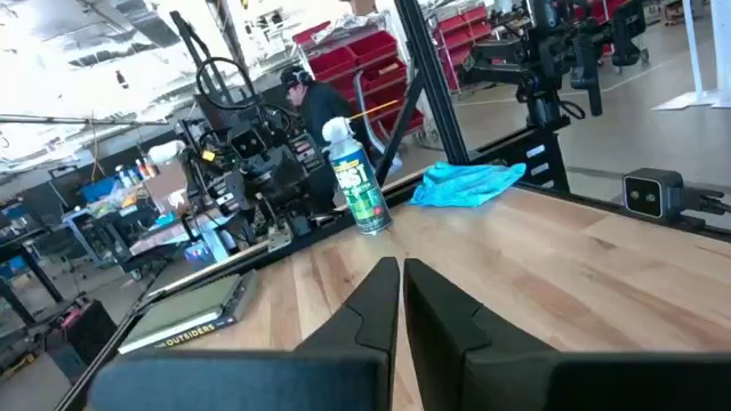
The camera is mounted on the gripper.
what is distance of point 594,385 to the camera 3.5 cm
Depth to point 38,137, please. 390.6 cm
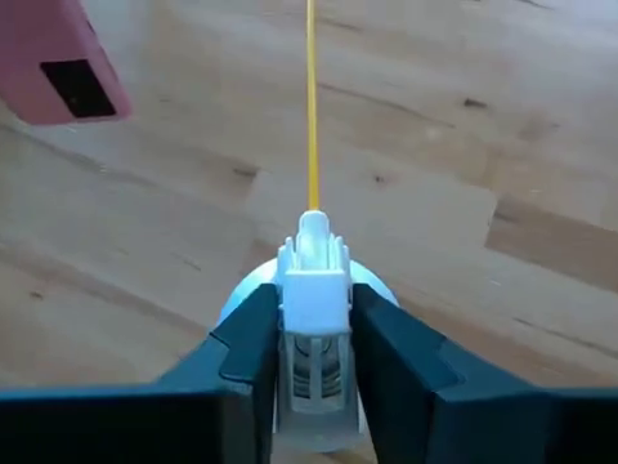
what is distance of point 340,103 to the camera 34.6 cm
Depth to point 289,317, please. 8.8 cm
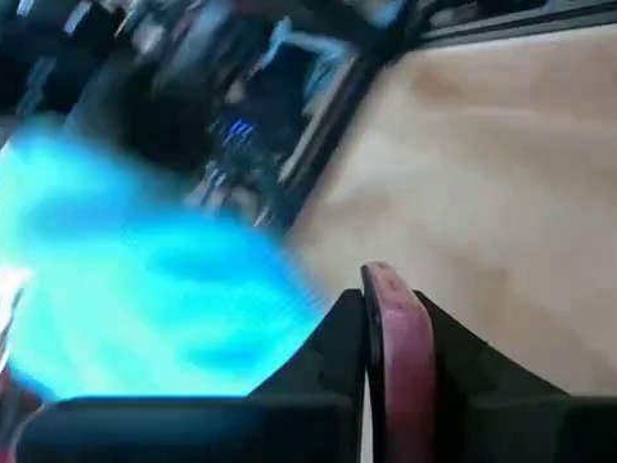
what is distance of point 414,34 to the camera 48.4 cm
Depth to point 517,326, please. 18.2 cm
